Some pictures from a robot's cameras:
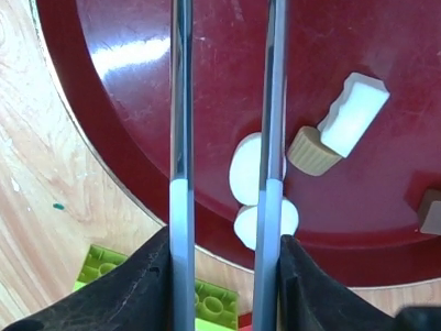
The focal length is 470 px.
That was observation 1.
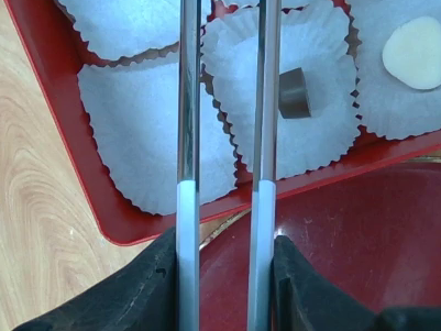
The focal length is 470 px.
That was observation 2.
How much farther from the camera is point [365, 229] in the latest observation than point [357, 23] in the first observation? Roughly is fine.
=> 2 in.
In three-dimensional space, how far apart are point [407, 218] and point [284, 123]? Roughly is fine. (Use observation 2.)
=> 3 in.
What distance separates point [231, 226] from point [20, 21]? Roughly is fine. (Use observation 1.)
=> 6 in.
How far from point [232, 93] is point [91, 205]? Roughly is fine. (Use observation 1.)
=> 4 in.
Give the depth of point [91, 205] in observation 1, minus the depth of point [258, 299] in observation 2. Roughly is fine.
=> 6 in.
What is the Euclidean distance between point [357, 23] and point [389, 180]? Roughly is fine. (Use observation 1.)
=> 3 in.
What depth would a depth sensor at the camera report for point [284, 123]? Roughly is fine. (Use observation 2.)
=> 10 in.
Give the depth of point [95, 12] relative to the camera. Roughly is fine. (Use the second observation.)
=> 9 in.
